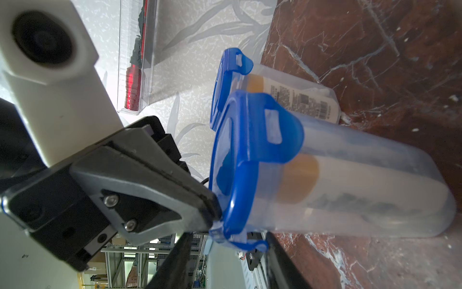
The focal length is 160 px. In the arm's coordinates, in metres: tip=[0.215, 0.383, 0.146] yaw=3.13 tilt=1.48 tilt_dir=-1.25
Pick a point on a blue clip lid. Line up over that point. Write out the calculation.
Blue clip lid: pixel (234, 62)
Where the gripper would land: (226, 238)
Offset right in the image ≈ 0.040 m
Offset up in the image ≈ 0.135 m
Image right, in the arm's axes = (cos(yaw), sin(yaw)) = (cos(3.13), sin(3.13)) = (-1.000, 0.012)
Image up, in the arm's axes = (-sin(yaw), cos(yaw)) = (-0.012, -1.000)
Move = offset right × image right + offset up × image up = 0.040 × (-1.000, 0.012) + 0.135 × (-0.012, -1.000) = (-0.042, -0.135) m
Goal = tip + move = (0.215, 0.383) + (-0.042, -0.135) = (0.173, 0.248) m
Distance to move = √((-0.042)² + (-0.135)²) = 0.141 m
Lined up already (within 0.02 m)? 0.141 ≥ 0.02, so no
